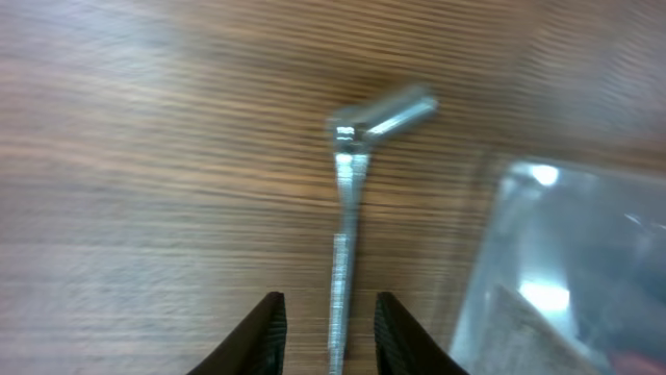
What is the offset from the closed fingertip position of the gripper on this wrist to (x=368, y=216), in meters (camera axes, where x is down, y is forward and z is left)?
(-0.023, 0.043, -0.015)

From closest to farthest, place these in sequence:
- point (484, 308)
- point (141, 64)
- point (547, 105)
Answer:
point (141, 64)
point (547, 105)
point (484, 308)

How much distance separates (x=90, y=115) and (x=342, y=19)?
93 millimetres

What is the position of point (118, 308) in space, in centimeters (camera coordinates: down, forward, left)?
(4.9, 13.7, 8.8)

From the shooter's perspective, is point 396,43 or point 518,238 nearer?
point 396,43

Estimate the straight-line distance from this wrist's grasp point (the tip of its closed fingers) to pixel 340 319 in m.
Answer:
0.060

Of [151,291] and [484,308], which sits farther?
[484,308]

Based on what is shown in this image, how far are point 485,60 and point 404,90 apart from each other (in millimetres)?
33

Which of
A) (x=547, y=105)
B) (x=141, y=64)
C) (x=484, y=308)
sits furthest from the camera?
(x=484, y=308)

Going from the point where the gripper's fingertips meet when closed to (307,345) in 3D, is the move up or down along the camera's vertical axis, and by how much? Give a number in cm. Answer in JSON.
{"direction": "down", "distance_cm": 3.7}

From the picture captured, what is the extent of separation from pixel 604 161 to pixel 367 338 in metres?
0.129

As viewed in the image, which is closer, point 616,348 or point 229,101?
point 229,101

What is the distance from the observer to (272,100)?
121mm

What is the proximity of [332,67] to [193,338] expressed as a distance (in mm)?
126

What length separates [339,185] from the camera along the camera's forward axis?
0.435 ft

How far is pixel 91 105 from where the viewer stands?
11.5 centimetres

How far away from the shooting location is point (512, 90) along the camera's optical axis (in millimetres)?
130

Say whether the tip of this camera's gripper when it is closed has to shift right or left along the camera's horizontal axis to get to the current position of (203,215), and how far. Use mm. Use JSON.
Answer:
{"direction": "left", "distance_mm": 49}

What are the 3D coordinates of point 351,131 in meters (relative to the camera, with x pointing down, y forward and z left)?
(-0.021, 0.127, -0.006)

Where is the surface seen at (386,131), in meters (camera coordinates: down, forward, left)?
(-0.022, 0.128, -0.020)

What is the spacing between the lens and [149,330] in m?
0.142

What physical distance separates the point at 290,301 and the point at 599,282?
14.7 cm

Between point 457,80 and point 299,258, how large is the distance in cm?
9.3

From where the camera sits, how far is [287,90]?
120 millimetres

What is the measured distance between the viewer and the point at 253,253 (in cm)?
13.7

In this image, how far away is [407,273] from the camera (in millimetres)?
148

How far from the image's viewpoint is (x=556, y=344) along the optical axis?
0.556 ft
